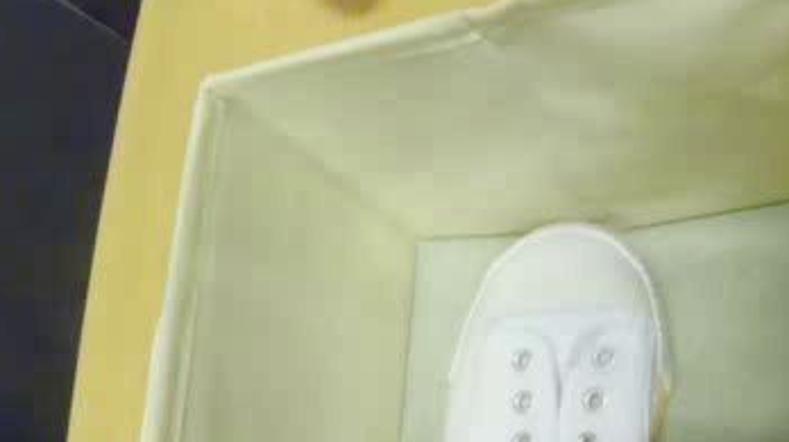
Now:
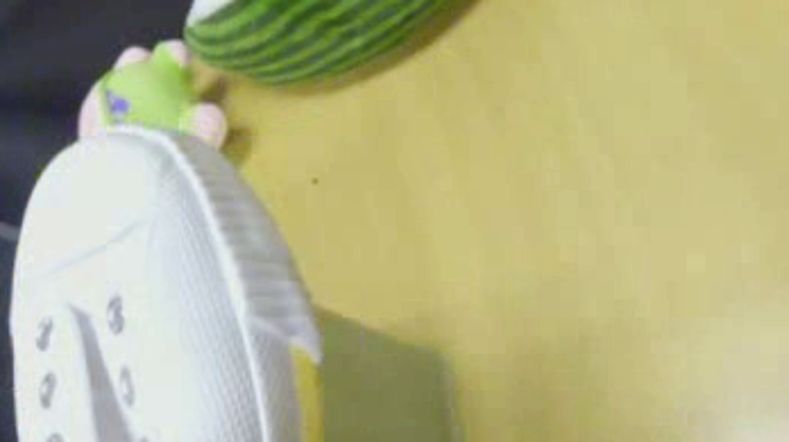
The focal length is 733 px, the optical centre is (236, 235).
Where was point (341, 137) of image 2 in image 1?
out of view
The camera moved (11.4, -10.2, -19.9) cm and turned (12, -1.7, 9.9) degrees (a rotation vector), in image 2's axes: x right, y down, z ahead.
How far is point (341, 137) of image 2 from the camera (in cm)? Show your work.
Match in image 1: out of view, so can't triangulate
Estimated depth: about 58.4 cm
